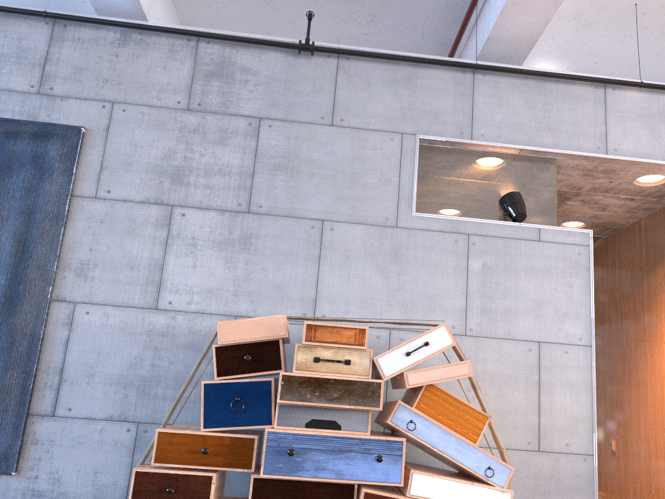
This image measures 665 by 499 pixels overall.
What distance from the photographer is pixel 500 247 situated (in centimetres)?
395

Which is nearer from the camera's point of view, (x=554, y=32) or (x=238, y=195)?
(x=238, y=195)

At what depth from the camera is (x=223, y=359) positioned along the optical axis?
296 centimetres

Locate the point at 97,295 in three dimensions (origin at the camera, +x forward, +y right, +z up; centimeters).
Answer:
(365, -164, -21)

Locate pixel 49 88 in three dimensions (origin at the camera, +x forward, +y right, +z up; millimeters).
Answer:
(3924, -2098, 1187)

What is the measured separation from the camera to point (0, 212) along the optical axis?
3.67 metres

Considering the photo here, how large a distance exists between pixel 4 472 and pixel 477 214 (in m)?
3.39

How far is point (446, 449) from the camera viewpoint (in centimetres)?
290

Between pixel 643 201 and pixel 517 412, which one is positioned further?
pixel 643 201

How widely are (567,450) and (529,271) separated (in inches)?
46.5

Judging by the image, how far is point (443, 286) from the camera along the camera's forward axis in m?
3.85

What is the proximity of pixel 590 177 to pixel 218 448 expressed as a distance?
11.3 feet

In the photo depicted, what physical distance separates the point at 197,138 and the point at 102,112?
659mm

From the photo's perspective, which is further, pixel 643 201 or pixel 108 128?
pixel 643 201

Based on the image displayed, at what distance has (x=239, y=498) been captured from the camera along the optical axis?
3163 mm

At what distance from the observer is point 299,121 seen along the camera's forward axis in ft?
13.2

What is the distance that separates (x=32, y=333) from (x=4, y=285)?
353 mm

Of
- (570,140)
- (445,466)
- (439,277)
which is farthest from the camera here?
(570,140)

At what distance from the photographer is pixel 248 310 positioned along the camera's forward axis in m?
3.70

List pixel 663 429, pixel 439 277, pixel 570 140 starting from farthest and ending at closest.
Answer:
pixel 663 429
pixel 570 140
pixel 439 277

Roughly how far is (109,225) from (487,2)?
3.10m

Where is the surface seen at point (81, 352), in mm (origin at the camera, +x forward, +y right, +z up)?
(3559, -1705, -559)

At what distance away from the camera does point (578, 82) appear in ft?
14.1
